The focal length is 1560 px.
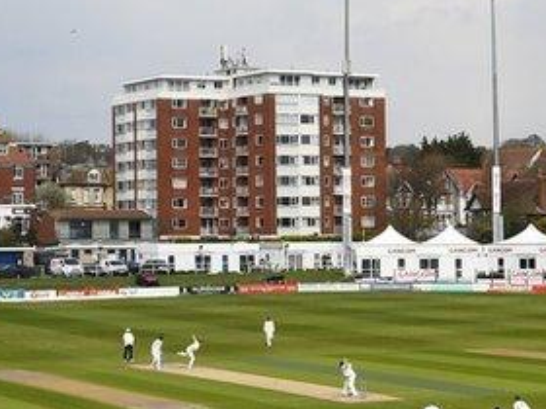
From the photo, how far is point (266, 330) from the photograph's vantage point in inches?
2330

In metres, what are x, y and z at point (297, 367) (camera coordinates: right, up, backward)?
(0.80, -5.32, -51.24)

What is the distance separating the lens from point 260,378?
1849 inches

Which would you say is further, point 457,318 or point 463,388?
point 457,318

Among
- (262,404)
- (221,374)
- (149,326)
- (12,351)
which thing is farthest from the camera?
(149,326)

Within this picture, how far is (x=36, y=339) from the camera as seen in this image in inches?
2500

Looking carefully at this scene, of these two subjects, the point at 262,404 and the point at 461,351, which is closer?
the point at 262,404

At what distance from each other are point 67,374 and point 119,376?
198 centimetres

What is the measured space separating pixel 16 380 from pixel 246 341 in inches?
645

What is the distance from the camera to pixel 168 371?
49711 mm

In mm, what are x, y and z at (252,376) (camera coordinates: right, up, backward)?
(-615, -5225, -47570)

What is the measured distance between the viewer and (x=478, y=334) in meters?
64.2

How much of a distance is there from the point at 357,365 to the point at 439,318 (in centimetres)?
2155

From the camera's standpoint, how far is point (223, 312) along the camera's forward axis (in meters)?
76.7

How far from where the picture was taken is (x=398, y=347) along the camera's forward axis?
58.7 metres

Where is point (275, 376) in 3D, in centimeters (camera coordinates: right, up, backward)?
(9, -524, -4764)

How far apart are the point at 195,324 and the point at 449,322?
448 inches

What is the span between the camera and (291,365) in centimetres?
5203

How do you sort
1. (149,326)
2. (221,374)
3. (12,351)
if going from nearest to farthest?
1. (221,374)
2. (12,351)
3. (149,326)

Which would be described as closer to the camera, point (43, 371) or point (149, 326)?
point (43, 371)

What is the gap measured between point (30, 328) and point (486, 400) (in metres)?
32.5

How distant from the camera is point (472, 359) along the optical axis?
52782 millimetres

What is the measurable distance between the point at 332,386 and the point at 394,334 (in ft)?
67.1
